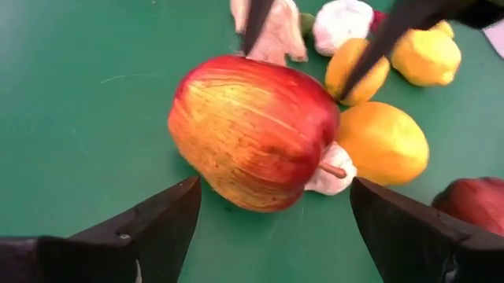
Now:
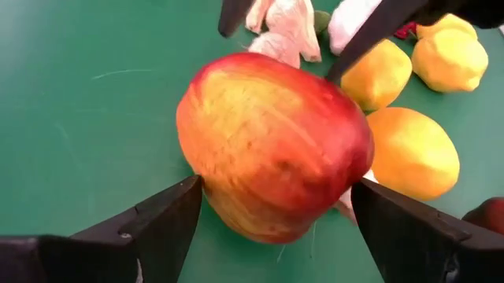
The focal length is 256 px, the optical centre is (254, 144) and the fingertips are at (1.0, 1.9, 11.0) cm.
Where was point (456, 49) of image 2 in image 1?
[431, 47]
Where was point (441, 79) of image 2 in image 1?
[419, 74]
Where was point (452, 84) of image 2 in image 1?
[428, 78]
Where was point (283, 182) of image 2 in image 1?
[274, 164]
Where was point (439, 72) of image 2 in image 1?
[416, 68]
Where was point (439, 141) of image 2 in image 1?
[409, 131]
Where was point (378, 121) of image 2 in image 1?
[356, 114]
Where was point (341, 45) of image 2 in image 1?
[325, 45]
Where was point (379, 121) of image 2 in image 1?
[357, 114]
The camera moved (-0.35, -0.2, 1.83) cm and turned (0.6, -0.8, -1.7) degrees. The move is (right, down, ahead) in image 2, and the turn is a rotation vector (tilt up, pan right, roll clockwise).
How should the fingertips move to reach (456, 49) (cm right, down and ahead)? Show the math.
In image 1: (431, 47)
Lens distortion: small
With the camera's turn undone = (431, 47) rotated by (-0.6, 0.8, 1.7) degrees = (438, 54)
Shift in x = 438 - 456 = -18 px
Pixels from centre = 438 - 254 = 184 px
Depth = (focal length * move right - pixels from centre * move ahead) / shift = (256 * (-0.35) - 184 * 1.83) / (-18) = (-89.6 - 336.72) / (-18) = -426.32 / (-18) = 23.7 cm
Right of the camera ~ 19.0 cm
Down from the camera ~ -8.9 cm
From the fingertips = (right, down, depth) - fingertips = (19.0, -8.9, 23.7) - (1.0, 1.9, 11.0) = (18.0, -10.8, 12.7) cm
Would the fingertips close on that exact spot? no
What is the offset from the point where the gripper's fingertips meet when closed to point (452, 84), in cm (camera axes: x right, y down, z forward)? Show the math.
In image 1: (428, 78)
Lens distortion: small
With the camera's turn undone = (428, 78) rotated by (-0.6, 0.8, 1.7) degrees = (435, 85)
Shift in x = 435 - 452 = -17 px
Pixels from centre = 435 - 254 = 181 px
Depth = (focal length * move right - pixels from centre * move ahead) / shift = (256 * (-0.35) - 181 * 1.83) / (-17) = (-89.6 - 331.23) / (-17) = -420.83 / (-17) = 24.8 cm
Right of the camera ~ 19.5 cm
Down from the camera ~ -5.9 cm
From the fingertips = (right, down, depth) - fingertips = (19.5, -5.9, 24.8) - (1.0, 1.9, 11.0) = (18.5, -7.8, 13.8) cm
Would the fingertips close on that exact spot? no
